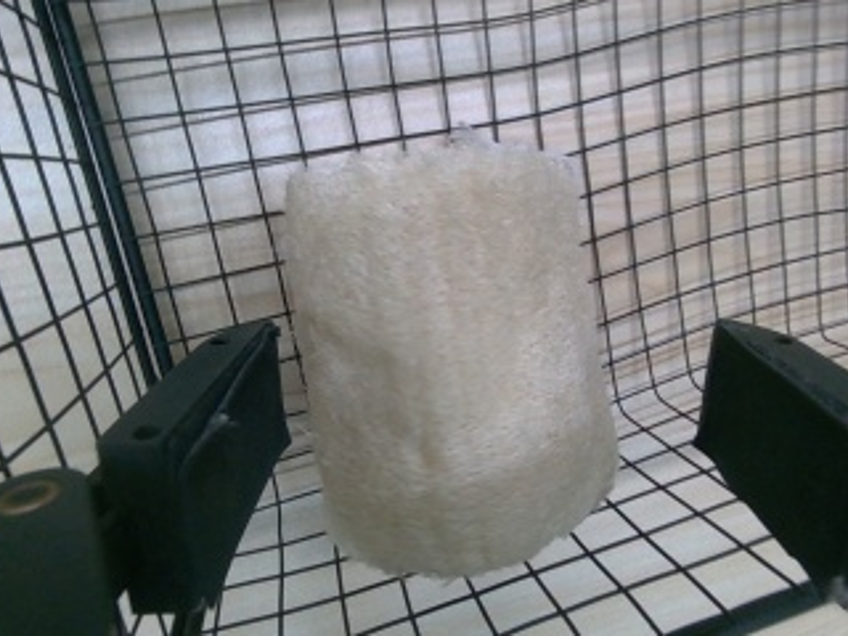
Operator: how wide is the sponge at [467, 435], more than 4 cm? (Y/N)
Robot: Y
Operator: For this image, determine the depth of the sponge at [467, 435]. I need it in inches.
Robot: It's 3.9 in away.
